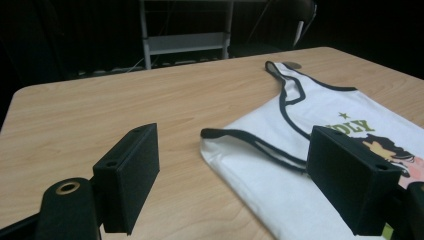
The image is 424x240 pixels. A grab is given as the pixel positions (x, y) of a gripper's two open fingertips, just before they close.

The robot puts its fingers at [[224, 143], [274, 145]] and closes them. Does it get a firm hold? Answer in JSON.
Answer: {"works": false, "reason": "finger_hits_object"}

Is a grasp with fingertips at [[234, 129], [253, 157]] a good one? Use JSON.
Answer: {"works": false, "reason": "blocked"}

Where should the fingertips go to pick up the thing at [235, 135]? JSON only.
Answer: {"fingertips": [[235, 156], [250, 131]]}

